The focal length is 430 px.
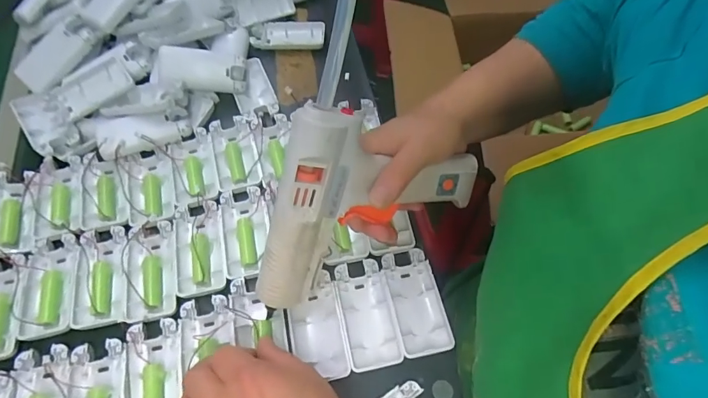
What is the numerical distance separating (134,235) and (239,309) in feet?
0.43

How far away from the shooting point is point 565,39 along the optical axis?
1.207 ft

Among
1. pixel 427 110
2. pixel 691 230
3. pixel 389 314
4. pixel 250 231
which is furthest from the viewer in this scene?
pixel 250 231

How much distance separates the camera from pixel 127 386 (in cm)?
35.2

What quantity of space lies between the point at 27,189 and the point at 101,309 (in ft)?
0.56

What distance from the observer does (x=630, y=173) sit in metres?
0.22

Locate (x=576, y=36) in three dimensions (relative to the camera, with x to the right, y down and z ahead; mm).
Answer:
(189, -138, 363)

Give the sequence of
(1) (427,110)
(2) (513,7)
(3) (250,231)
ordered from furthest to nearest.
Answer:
(2) (513,7) → (3) (250,231) → (1) (427,110)

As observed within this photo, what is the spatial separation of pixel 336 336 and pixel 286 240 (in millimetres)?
108

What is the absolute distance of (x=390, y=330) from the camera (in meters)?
0.38

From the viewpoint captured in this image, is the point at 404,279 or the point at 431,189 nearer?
the point at 431,189

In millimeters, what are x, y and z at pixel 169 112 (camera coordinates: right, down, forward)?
(-207, -97, 478)

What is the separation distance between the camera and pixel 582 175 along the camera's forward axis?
0.793ft

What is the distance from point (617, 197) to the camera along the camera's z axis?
22.1 centimetres

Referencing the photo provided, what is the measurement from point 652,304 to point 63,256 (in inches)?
18.74

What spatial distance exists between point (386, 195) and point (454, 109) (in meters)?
0.10

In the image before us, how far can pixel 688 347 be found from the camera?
7.23 inches

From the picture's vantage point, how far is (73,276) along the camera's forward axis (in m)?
0.40

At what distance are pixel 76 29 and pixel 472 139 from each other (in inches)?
18.64

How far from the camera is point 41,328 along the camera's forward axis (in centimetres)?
37.3

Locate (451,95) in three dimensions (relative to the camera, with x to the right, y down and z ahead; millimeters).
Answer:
(81, -85, 351)
